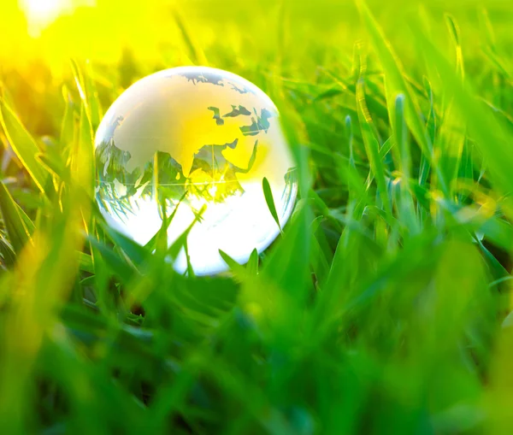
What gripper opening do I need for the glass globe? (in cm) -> 6.0 cm.
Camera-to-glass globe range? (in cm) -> 25.0 cm.
